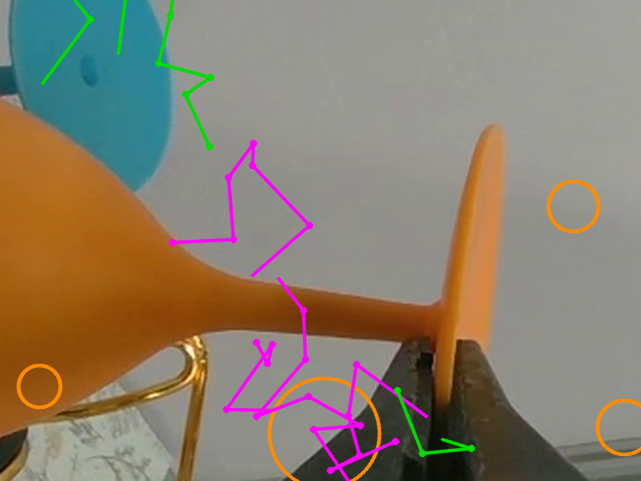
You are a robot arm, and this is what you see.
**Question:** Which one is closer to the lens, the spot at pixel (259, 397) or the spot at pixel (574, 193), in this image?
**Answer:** spot at pixel (574, 193)

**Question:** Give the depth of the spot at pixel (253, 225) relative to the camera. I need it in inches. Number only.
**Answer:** 23.5

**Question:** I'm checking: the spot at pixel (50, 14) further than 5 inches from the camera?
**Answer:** Yes

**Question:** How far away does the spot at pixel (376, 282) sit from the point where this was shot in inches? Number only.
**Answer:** 23.9

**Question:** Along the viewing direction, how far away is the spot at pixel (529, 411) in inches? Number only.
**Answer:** 25.9

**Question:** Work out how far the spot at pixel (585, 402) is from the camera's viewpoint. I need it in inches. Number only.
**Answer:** 25.2

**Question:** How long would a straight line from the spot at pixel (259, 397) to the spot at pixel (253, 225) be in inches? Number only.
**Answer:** 7.1

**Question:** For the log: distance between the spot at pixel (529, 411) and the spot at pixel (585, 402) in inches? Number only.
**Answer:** 1.9

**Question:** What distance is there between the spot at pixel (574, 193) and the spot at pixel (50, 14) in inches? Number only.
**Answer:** 14.9

